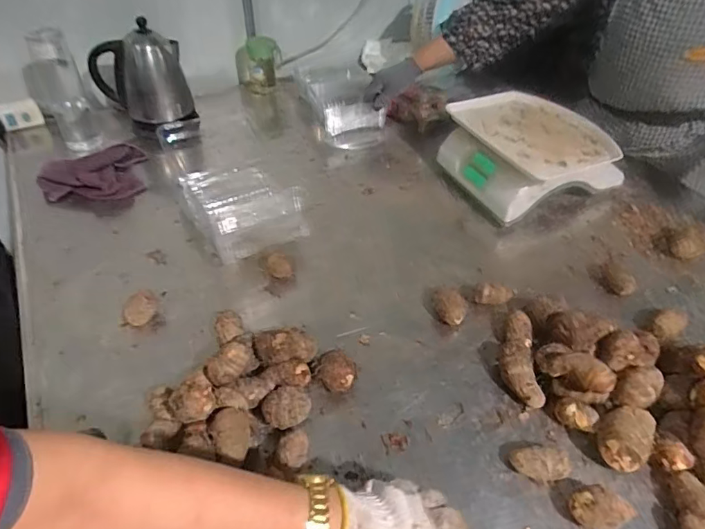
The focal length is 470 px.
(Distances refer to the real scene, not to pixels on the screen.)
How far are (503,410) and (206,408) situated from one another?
1.207 ft

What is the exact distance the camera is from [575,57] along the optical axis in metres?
1.101

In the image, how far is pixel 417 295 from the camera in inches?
29.46

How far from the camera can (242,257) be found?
0.753 metres

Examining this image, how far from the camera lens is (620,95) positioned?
95.7cm

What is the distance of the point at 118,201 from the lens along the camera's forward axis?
890mm

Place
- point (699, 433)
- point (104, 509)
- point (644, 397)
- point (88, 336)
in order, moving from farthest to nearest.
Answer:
point (88, 336), point (644, 397), point (699, 433), point (104, 509)

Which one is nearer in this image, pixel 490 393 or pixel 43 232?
pixel 490 393

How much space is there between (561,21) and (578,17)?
1.51 inches

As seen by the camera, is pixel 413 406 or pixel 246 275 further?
pixel 246 275

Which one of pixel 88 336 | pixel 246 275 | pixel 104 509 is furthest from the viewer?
pixel 246 275

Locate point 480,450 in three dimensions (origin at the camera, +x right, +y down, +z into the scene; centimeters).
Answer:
(15.6, 22.6, 57.5)

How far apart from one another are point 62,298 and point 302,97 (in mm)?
725

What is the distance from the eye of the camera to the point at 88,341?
66.4 cm

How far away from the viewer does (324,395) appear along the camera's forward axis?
623mm

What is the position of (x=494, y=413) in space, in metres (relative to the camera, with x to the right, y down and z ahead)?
(0.183, 0.192, 0.608)

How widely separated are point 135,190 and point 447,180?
0.606m

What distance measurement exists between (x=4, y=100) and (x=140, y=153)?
0.971 ft

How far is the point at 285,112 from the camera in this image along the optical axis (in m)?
1.230

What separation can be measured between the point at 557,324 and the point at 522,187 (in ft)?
0.863

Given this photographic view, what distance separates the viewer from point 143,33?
3.072 feet

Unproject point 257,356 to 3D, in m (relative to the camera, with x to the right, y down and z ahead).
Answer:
(-0.124, 0.120, 0.619)

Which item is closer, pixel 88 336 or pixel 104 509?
pixel 104 509
